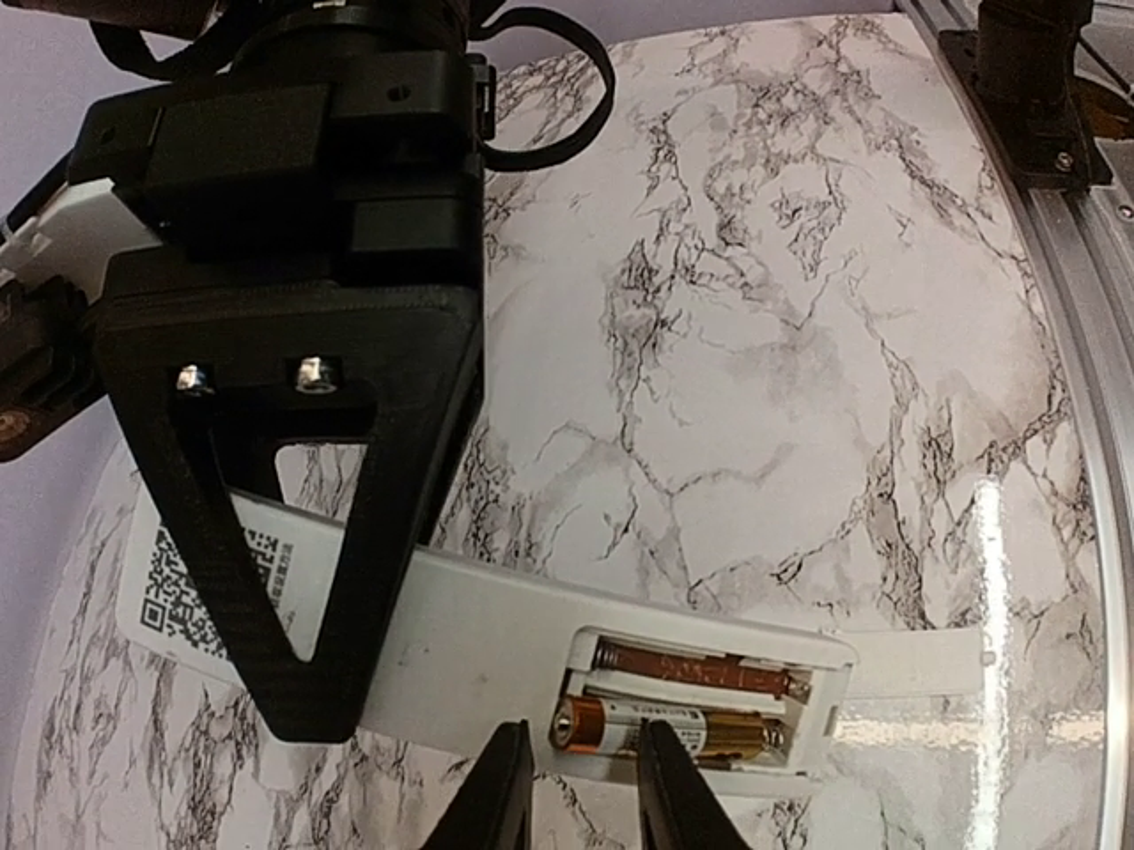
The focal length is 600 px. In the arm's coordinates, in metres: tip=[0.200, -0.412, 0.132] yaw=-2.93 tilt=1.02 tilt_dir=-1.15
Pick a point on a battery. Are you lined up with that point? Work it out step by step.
Battery: pixel (589, 725)
Spot straight below the gripper: (587, 748)
Gap right in the picture ≈ 0.001 m
Gap up in the picture ≈ 0.004 m
Picture right, in the arm's axes = (cos(yaw), sin(yaw)) = (cos(-2.93), sin(-2.93)) = (-0.978, -0.210)
Picture up, in the arm's axes = (-sin(yaw), cos(yaw)) = (0.210, -0.978)
Move = gap right × picture right + gap up × picture up = 0.001 × (-0.978, -0.210) + 0.004 × (0.210, -0.978) = (0.000, -0.004) m
Target = tip + move = (0.200, -0.412) + (0.000, -0.004) = (0.200, -0.416) m
Distance to move = √(0.000² + (-0.004)²) = 0.004 m
Lined up (within 0.02 m)? 0.004 < 0.02, so yes
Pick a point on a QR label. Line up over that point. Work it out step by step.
QR label: pixel (174, 611)
Spot straight below the gripper: (587, 748)
Gap right in the picture ≈ -0.067 m
Gap up in the picture ≈ 0.016 m
Picture right, in the arm's axes = (cos(yaw), sin(yaw)) = (cos(-2.93), sin(-2.93)) = (-0.978, -0.210)
Picture up, in the arm's axes = (-sin(yaw), cos(yaw)) = (0.210, -0.978)
Move = gap right × picture right + gap up × picture up = -0.067 × (-0.978, -0.210) + 0.016 × (0.210, -0.978) = (0.069, -0.002) m
Target = tip + move = (0.200, -0.412) + (0.069, -0.002) = (0.269, -0.414) m
Distance to move = √(0.069² + (-0.002)²) = 0.069 m
Lined up already (within 0.02 m)? 0.069 ≥ 0.02, so no
